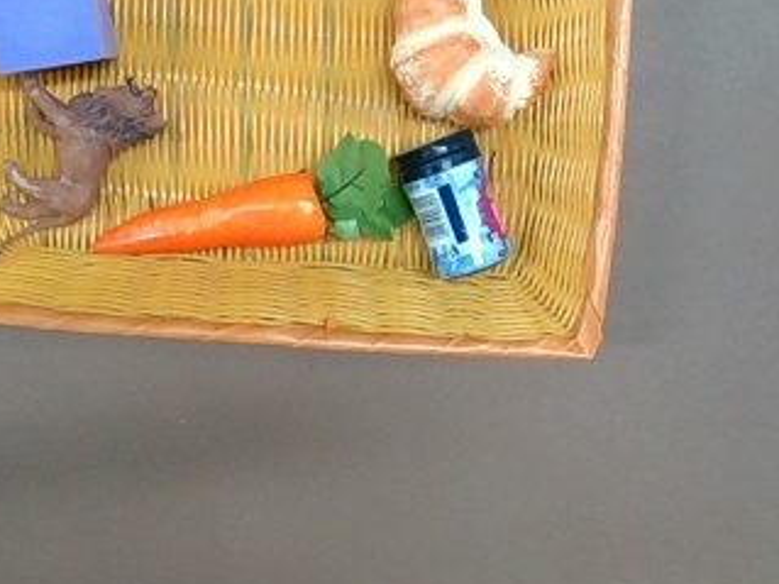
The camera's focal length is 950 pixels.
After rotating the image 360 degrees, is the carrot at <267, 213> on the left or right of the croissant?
Left.
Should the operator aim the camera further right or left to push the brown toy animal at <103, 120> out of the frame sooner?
Right.
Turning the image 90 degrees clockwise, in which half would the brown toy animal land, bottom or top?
Top.
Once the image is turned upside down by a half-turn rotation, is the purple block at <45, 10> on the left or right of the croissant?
Right.
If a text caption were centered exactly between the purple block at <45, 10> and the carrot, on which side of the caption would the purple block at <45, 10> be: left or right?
Left.
